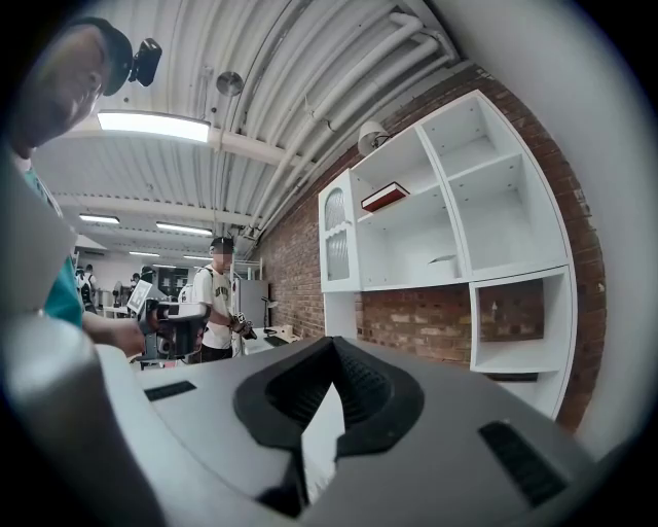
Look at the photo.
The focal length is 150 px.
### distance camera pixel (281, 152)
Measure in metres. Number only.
1.6

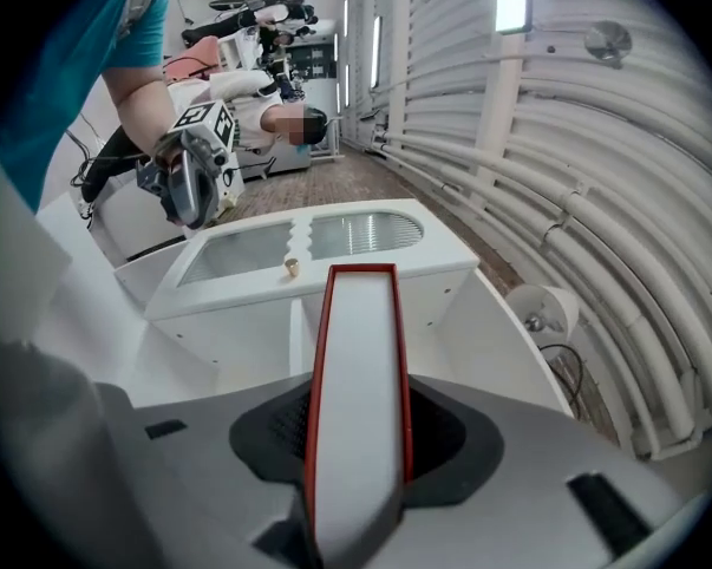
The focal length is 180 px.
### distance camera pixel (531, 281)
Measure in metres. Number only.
0.7

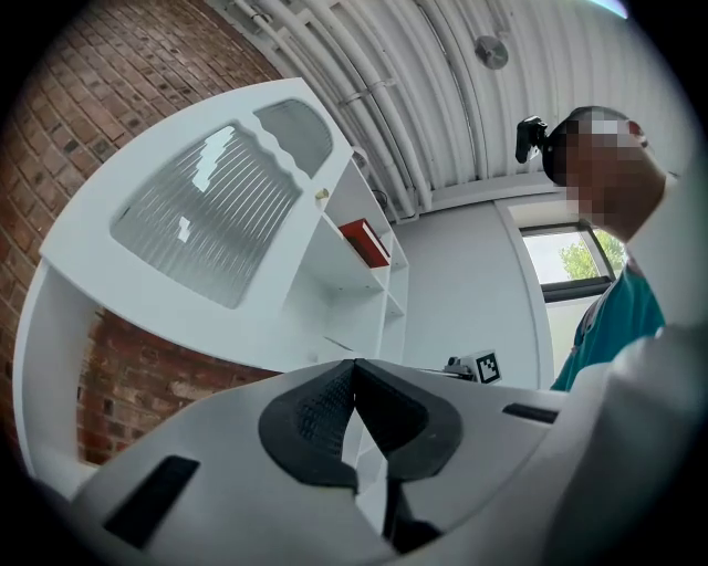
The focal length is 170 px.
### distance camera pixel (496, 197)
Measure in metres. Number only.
1.1

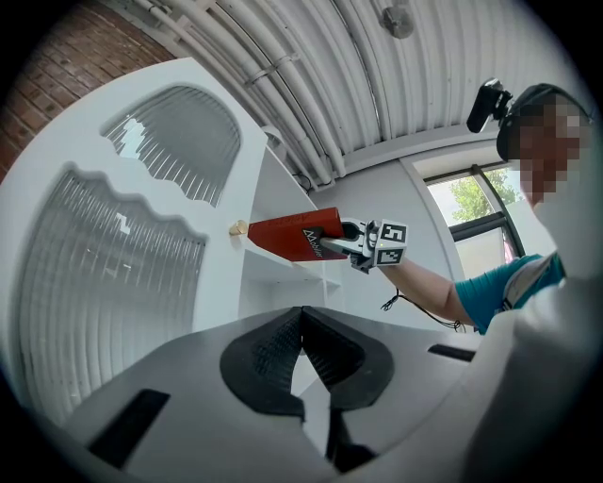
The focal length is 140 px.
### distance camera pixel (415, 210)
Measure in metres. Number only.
1.0

